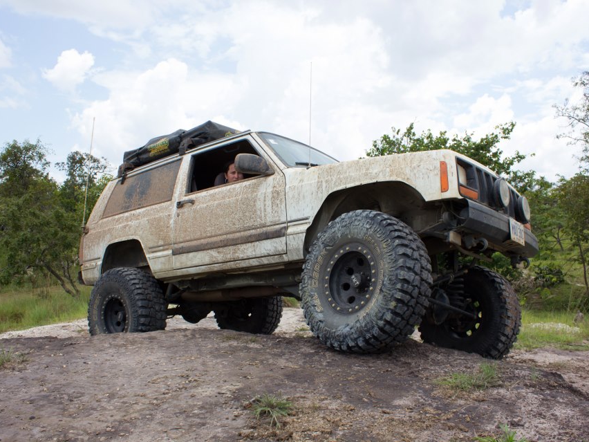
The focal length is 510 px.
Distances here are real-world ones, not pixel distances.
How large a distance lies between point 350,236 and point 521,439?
184 centimetres

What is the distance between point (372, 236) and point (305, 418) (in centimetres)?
146

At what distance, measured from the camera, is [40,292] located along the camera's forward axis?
14.3 meters

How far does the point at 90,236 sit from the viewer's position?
6.04 meters

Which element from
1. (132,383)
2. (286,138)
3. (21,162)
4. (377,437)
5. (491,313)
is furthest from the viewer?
(21,162)

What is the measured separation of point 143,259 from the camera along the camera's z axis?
564 cm

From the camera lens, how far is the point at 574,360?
4.91 metres

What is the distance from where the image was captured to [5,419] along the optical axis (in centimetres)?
242

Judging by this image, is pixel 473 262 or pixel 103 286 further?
pixel 103 286

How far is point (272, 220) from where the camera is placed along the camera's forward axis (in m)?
4.24

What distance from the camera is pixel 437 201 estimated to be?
11.5 ft

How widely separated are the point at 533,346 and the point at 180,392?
4.52 m

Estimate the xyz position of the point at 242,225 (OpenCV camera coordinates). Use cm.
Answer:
(-46, 4, 444)

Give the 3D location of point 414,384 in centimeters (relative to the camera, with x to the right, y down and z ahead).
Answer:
(69, 94, 290)

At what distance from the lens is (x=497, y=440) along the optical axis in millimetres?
1958

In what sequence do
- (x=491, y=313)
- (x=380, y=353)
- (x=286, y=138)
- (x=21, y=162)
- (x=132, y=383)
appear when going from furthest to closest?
(x=21, y=162) → (x=286, y=138) → (x=491, y=313) → (x=380, y=353) → (x=132, y=383)

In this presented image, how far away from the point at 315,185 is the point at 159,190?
7.05 ft

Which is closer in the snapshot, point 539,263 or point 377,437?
point 377,437

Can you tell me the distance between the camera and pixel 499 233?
11.8 feet

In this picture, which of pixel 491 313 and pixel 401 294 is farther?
pixel 491 313

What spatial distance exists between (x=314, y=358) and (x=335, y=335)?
0.21m

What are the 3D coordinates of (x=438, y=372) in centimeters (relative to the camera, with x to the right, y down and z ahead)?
(91, 95, 317)

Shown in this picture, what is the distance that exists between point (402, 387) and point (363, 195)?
1722 mm
